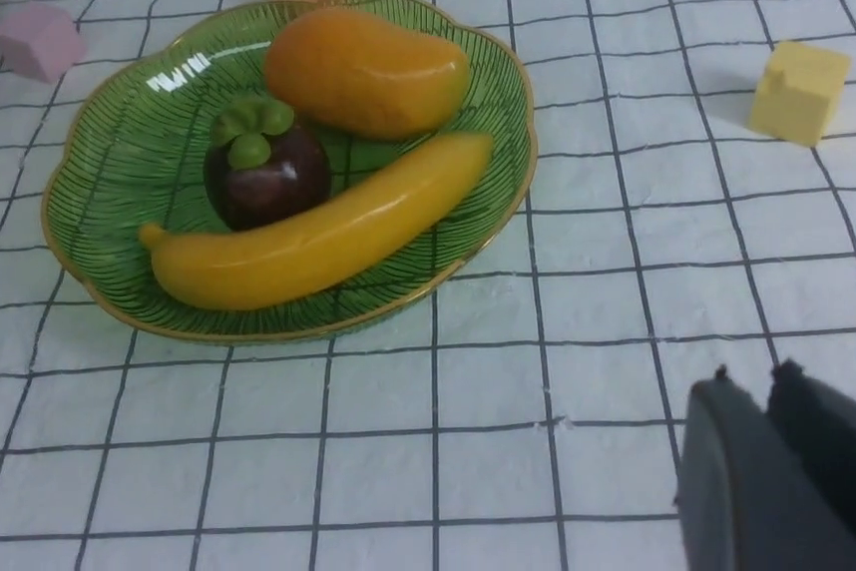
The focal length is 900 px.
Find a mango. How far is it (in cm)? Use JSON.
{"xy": [369, 75], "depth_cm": 45.5}
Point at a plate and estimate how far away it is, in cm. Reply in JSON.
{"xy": [126, 180], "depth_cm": 49.5}
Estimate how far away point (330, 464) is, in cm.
37.7
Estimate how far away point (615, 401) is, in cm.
37.7
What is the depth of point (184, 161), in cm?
51.0
